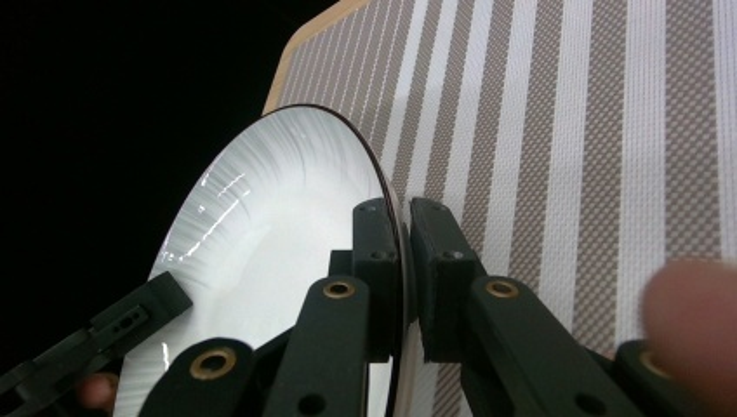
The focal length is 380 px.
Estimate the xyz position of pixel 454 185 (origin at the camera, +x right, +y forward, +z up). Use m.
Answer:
(0.038, 0.166, 0.010)

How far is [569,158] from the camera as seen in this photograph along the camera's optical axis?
13.4 centimetres

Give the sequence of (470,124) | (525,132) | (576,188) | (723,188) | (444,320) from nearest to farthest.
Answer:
(444,320) < (723,188) < (576,188) < (525,132) < (470,124)

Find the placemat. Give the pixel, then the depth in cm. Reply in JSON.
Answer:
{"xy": [590, 131], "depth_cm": 13.2}

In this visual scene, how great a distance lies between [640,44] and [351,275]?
0.131 m

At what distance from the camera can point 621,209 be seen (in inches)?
4.61

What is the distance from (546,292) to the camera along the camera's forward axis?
0.409 ft

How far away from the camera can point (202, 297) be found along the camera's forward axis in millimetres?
213

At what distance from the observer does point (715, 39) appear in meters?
0.114

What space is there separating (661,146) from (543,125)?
1.57 inches

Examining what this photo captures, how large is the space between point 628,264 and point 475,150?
74 millimetres

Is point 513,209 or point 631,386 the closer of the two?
point 631,386

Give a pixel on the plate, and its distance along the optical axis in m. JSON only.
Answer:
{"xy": [268, 226], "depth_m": 0.205}

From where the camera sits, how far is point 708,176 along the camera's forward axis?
105mm

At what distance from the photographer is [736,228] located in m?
0.097

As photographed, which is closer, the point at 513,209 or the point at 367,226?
the point at 367,226

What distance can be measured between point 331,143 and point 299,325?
123 millimetres

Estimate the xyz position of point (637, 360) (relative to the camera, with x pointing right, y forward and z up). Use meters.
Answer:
(0.043, 0.060, -0.025)

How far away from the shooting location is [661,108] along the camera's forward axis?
118mm
